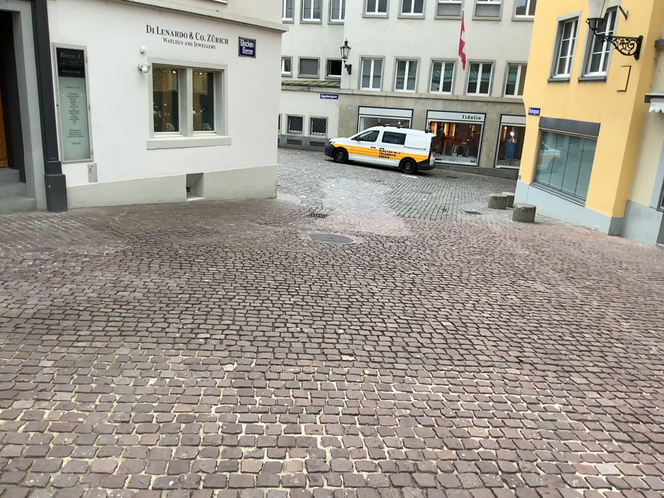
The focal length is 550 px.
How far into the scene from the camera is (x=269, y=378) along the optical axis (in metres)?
3.46

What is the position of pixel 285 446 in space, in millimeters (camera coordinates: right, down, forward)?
(-203, 970, 2715)

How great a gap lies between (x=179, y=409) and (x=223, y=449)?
46cm

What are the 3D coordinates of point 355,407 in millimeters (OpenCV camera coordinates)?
(166, 910, 3174)

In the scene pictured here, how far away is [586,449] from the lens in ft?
9.65

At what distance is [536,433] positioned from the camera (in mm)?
3051

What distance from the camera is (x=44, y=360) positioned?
11.3 feet

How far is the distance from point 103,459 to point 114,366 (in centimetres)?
103

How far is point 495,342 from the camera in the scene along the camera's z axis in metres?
4.55

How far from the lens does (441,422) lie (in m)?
3.07

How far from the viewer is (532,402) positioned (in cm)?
344

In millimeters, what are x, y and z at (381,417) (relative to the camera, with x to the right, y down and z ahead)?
(306, 940, 3076)

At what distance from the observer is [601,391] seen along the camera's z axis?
3.73 meters

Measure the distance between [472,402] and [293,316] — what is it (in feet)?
5.95

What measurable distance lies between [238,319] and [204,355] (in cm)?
80

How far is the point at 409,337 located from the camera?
14.6ft

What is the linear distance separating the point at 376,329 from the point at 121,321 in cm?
201
